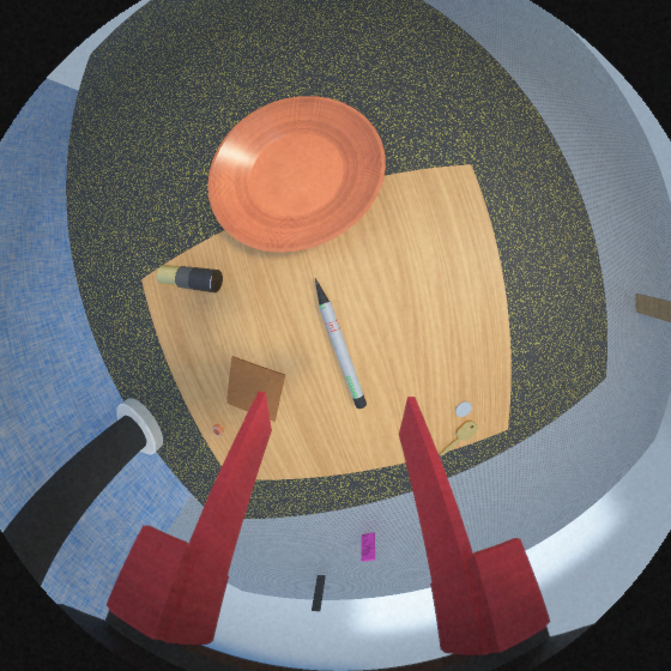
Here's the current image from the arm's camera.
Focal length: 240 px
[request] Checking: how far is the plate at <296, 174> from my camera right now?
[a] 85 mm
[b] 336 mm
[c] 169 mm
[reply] c
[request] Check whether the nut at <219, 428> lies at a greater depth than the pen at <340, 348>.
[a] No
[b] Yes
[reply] b
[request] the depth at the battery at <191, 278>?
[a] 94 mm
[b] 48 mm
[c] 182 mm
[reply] c
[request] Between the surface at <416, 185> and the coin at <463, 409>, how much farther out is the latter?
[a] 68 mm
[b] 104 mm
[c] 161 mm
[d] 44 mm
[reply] d
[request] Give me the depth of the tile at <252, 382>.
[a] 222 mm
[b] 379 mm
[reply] a
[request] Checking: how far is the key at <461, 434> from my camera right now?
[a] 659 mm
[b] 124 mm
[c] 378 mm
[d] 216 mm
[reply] d
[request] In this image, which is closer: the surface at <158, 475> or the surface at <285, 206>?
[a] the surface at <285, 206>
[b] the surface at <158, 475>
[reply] a
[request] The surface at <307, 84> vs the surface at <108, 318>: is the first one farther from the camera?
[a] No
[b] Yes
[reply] a
